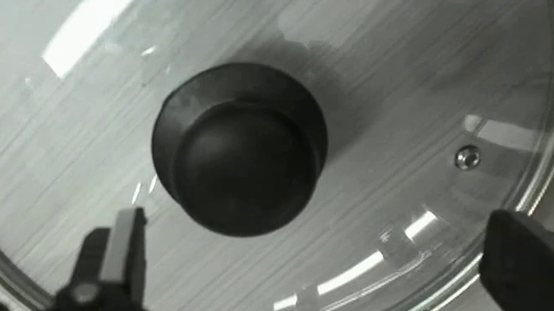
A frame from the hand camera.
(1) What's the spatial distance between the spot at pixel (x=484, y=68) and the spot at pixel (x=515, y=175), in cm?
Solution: It comes to 4.9 cm.
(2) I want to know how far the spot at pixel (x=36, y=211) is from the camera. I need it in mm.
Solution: Somewhere near 249 mm.
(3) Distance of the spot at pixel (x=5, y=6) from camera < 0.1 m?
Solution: No
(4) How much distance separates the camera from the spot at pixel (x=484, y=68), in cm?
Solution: About 24.3 cm from the camera.
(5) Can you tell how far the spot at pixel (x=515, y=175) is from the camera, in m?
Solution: 0.264 m from the camera.
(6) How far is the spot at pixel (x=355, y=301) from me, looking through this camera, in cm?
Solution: Estimated at 28.5 cm.
